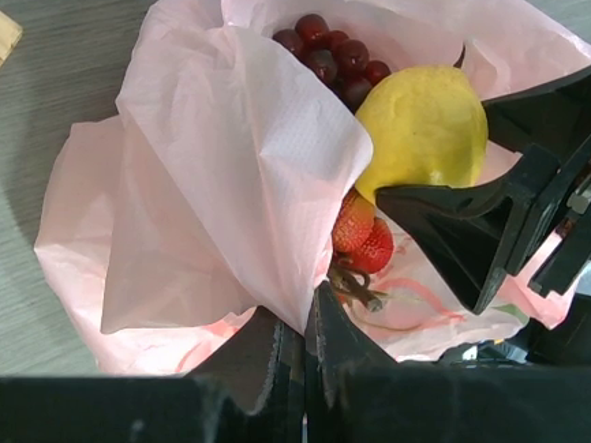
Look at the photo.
* **the surface at [26, 67] behind the surface at [164, 228] (depth) (mm):** 114
* **farther from lens, the surface at [382, 165] or the surface at [210, 184]:** surface at [382, 165]
* **the surface at [229, 64] camera range (mm):** 163
* **the surface at [244, 342] observed depth (mm):** 98
* **the surface at [214, 105] depth (mm):** 155
